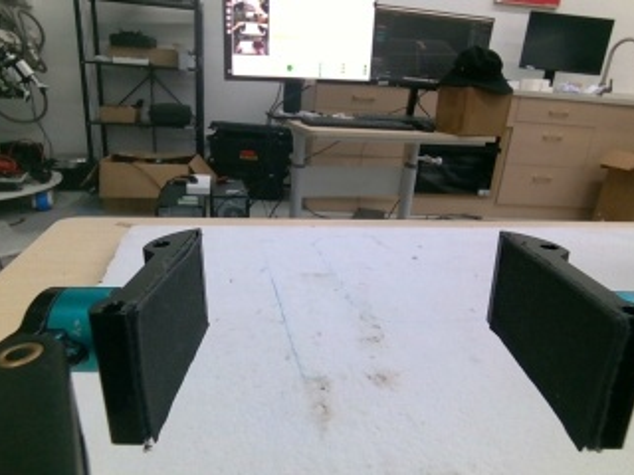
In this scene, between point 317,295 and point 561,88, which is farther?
point 561,88

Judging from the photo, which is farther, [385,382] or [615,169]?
[615,169]

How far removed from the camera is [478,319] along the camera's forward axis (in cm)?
32.6

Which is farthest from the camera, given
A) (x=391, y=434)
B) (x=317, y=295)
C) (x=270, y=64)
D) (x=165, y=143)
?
(x=165, y=143)

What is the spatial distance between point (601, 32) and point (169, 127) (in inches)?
121.68

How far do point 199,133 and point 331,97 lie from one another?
951 mm

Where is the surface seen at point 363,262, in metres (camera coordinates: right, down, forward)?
(0.044, 0.024, 0.415)

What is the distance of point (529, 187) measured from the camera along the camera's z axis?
3026 millimetres

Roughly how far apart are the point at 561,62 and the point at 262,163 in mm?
2264

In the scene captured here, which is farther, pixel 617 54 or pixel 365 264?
pixel 617 54

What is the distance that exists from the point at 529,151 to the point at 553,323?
127.36 inches

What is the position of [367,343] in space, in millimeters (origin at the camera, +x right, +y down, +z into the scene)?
(33, 70, 284)

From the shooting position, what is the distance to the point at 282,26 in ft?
5.49

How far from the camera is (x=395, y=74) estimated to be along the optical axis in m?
1.96

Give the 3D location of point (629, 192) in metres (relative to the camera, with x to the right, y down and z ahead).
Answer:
(1.939, -0.277, 2.699)

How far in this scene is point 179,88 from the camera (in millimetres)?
3083

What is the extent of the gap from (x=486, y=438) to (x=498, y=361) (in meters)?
0.07

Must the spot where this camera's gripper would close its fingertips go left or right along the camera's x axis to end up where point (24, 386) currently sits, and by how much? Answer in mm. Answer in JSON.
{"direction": "left", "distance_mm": 44}

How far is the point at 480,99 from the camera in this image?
1.64 metres

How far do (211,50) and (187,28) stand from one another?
0.23m

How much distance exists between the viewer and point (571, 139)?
293.7 centimetres

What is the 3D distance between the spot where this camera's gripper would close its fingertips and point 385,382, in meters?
0.16

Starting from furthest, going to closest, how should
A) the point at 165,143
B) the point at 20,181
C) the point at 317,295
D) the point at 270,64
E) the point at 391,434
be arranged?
the point at 165,143 > the point at 20,181 > the point at 270,64 > the point at 317,295 > the point at 391,434

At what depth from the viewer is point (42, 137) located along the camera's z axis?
2845mm

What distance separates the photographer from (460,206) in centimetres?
302.9

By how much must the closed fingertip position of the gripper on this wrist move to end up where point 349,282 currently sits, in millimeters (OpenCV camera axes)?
(21, 31, 257)

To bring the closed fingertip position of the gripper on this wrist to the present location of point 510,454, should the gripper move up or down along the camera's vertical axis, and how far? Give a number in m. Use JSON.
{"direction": "down", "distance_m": 0.096}
